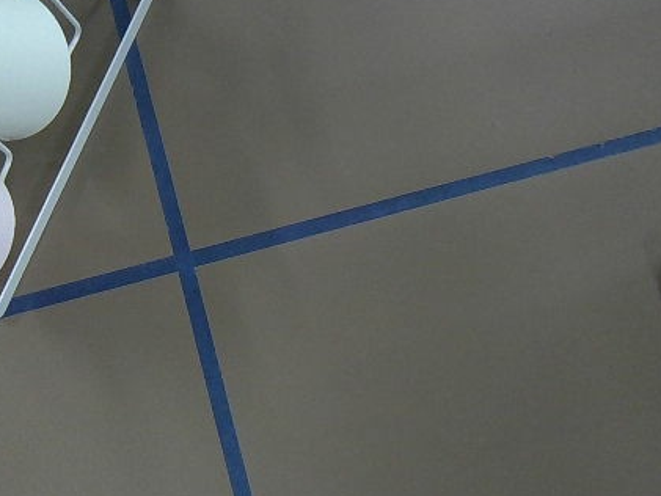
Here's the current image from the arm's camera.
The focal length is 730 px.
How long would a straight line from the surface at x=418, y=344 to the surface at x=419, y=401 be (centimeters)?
3 centimeters.
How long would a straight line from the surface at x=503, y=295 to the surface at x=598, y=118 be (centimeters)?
13 centimeters.
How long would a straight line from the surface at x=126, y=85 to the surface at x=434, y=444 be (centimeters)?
28 centimeters.
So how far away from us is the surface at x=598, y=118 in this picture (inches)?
18 inches.
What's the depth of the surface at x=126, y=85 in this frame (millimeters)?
440 millimeters.
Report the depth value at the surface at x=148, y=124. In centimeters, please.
44 centimeters.
